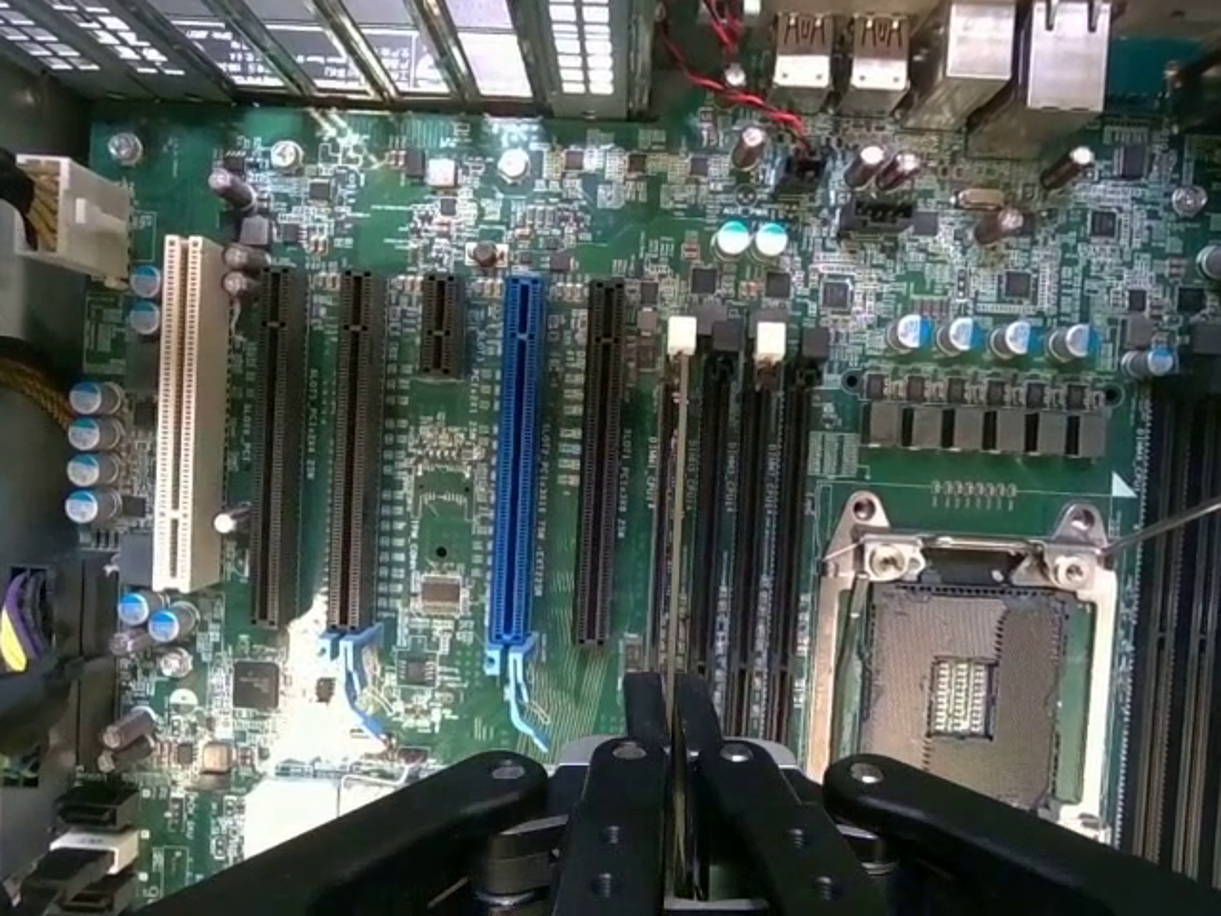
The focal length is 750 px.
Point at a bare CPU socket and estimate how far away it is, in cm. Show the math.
Location: (966, 670)
Edge pixels: (814, 654), (1113, 671)
Size in pixels = √((1113 - 814)² + (671 - 654)²) = 299 px
Physical size ≈ 7.7 cm
Distance from the camera = focal length · physical size / size in pixels = 750 · 7.7 / 299 = 19.3 cm
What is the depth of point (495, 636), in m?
0.184
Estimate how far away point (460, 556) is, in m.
0.194
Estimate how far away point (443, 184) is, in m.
0.190
